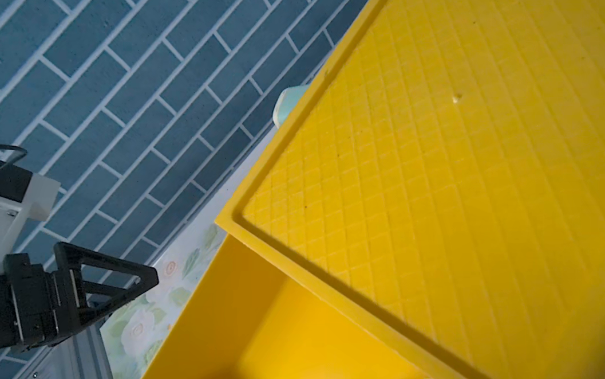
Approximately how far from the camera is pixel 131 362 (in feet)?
1.82

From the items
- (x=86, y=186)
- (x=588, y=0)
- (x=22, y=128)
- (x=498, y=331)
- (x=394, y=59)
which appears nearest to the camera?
(x=498, y=331)

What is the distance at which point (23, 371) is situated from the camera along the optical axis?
675 millimetres

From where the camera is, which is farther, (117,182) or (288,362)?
(117,182)

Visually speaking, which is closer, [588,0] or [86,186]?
[588,0]

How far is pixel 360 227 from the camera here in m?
0.16

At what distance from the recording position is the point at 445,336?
11.7cm

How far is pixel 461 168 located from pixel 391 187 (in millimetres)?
29

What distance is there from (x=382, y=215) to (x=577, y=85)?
0.09 metres

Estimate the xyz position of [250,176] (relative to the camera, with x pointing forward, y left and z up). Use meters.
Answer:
(0.216, 0.026, 0.004)

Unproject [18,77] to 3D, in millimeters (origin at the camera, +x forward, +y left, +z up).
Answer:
(554, 347, 121)

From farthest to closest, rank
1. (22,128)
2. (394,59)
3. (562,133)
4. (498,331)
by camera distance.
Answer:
(22,128)
(394,59)
(562,133)
(498,331)

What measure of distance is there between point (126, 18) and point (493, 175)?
0.58m

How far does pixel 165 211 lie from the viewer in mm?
710

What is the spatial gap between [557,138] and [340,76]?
0.395ft

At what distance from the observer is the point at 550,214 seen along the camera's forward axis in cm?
12.0

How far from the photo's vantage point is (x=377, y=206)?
0.531ft

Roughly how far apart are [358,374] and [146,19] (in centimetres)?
56.2

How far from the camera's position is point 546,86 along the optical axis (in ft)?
0.49

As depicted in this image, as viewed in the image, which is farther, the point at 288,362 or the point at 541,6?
the point at 288,362

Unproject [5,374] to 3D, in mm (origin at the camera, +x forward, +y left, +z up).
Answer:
(663, 490, -291)

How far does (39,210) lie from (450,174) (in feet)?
1.11

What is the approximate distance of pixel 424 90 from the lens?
0.18 m
